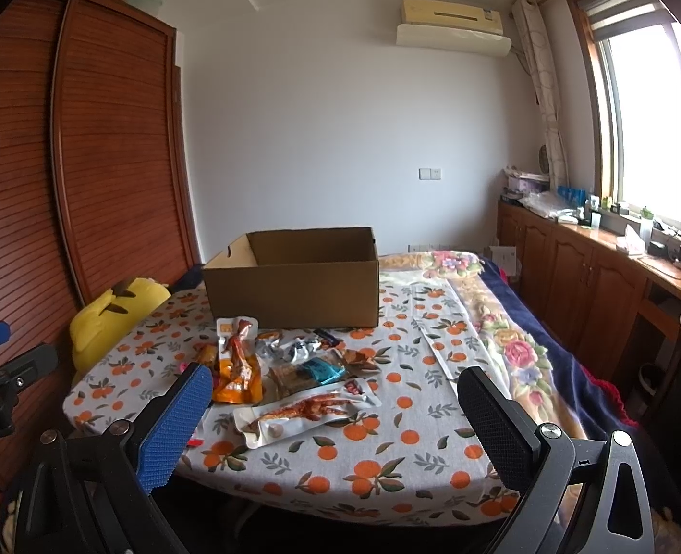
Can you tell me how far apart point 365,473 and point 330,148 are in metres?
2.15

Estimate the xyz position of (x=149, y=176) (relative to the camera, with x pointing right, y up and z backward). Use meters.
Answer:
(-0.817, 0.434, -1.023)

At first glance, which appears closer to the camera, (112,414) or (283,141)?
(112,414)

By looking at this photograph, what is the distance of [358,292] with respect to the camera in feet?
1.58

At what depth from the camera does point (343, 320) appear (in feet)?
1.66

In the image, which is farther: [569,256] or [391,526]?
[569,256]

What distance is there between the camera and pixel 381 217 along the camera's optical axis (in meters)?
2.25

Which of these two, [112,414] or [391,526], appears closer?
[391,526]

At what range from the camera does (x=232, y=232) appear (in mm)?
2356

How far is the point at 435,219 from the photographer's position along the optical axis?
87.52 inches

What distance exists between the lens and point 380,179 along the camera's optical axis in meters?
2.14

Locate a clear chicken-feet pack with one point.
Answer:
[306, 414]

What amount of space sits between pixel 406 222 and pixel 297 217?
85.2 centimetres

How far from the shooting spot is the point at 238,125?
2.01m

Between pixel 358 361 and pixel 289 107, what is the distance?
2.12 metres

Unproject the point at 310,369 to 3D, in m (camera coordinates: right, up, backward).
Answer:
(-0.038, -0.118, -0.363)

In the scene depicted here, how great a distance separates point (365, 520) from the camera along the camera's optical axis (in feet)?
0.79

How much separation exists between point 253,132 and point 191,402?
2.35 m
